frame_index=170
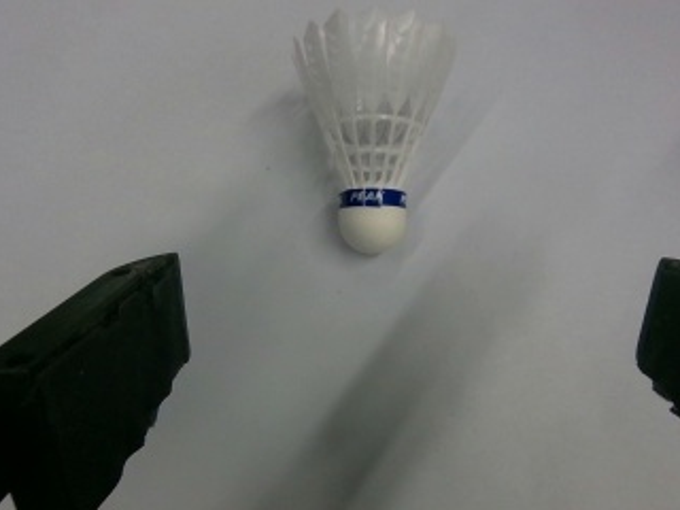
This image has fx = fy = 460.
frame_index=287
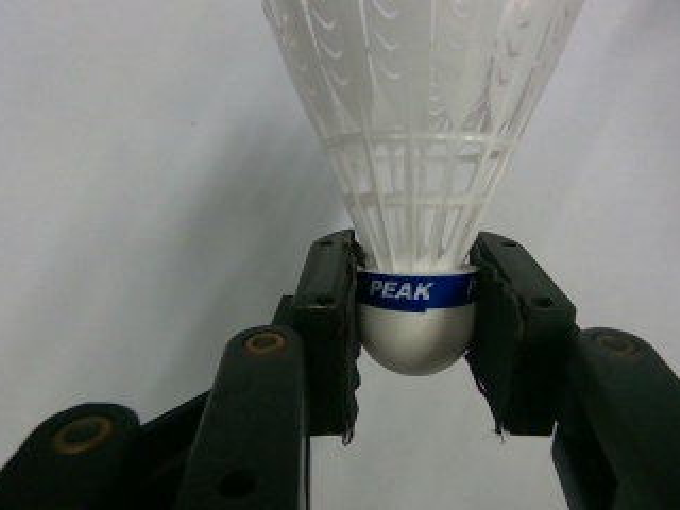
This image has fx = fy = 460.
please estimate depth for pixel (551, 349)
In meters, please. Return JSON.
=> {"estimate_m": 0.074}
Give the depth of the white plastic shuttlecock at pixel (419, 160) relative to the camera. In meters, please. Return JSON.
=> {"estimate_m": 0.078}
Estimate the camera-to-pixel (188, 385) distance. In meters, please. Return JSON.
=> {"estimate_m": 0.180}
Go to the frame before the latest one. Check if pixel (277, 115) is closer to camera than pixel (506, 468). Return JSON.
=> {"estimate": false}
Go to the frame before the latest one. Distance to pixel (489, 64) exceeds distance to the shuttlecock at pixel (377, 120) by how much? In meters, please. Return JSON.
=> {"estimate_m": 0.054}
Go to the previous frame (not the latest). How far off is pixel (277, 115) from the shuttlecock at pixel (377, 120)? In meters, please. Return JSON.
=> {"estimate_m": 0.063}
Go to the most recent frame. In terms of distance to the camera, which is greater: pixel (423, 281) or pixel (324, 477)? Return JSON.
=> {"estimate": "pixel (324, 477)"}
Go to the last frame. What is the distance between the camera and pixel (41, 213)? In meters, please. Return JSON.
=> {"estimate_m": 0.187}
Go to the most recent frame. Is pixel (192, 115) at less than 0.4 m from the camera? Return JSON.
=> {"estimate": true}
